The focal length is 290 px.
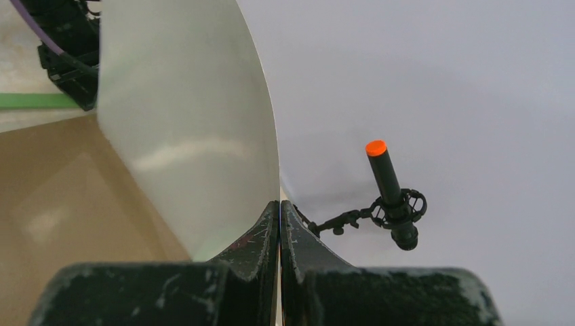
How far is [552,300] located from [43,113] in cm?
89.7

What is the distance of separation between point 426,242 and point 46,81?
735 mm

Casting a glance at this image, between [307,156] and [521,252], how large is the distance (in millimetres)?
444

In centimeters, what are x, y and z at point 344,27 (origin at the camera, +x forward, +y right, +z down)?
(53.8, 10.4, -25.3)

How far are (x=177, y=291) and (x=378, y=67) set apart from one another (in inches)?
22.16

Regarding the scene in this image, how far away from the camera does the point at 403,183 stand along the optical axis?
0.578 meters

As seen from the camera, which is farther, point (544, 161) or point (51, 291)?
point (544, 161)

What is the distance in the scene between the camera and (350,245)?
706 mm

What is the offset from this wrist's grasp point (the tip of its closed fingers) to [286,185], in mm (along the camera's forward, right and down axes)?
(607, 1, 33)

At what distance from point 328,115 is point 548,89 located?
0.355 meters

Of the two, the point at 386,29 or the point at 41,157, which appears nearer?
the point at 41,157

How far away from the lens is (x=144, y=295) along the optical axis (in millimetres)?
31

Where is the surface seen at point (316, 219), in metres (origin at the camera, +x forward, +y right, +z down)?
(0.739, 0.072, 0.136)

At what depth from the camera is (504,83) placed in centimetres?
45.2

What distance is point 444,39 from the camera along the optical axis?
468 millimetres

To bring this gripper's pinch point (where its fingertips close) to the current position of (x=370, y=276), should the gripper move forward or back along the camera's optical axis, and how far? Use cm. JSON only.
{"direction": "back", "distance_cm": 11.6}

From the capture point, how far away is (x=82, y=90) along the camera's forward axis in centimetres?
42.6

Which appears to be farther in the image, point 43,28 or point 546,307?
point 546,307

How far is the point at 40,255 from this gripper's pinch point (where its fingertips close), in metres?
0.397

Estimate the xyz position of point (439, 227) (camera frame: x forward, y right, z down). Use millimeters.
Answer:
(571, 297, 123)

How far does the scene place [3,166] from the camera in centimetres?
38.5

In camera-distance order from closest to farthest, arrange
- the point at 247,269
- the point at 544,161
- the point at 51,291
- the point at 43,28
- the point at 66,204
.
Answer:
the point at 51,291
the point at 247,269
the point at 43,28
the point at 66,204
the point at 544,161

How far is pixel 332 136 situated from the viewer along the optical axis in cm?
63.0

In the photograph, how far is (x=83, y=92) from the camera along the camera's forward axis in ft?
1.413

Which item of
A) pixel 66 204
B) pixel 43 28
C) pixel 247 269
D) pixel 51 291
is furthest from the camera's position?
pixel 66 204

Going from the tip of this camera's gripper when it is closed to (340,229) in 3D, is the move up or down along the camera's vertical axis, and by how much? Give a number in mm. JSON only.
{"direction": "down", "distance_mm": 109}

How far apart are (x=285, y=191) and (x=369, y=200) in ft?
0.734
